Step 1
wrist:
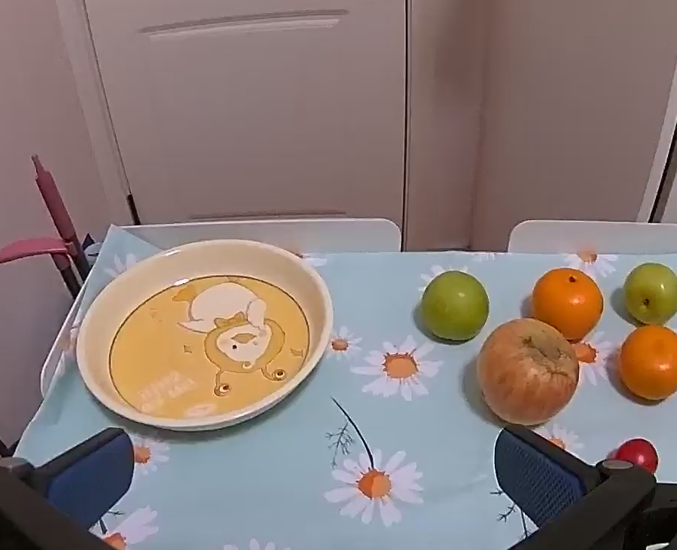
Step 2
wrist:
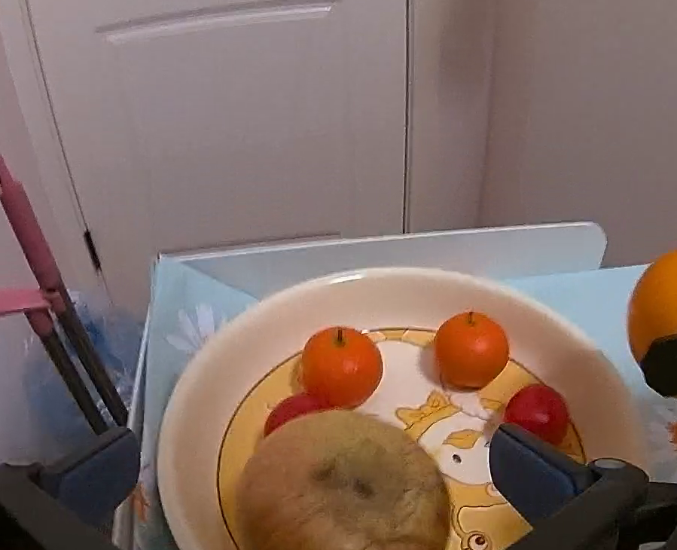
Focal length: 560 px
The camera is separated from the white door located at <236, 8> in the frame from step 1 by 1174 millimetres.
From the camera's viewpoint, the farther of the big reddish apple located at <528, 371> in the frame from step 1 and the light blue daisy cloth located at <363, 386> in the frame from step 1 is the light blue daisy cloth.
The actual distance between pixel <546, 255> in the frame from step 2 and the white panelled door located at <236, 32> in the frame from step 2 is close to 899 millimetres.
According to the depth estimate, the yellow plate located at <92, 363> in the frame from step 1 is 395 millimetres from the camera.
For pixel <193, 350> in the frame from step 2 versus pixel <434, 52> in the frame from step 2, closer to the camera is pixel <193, 350> in the frame from step 2.
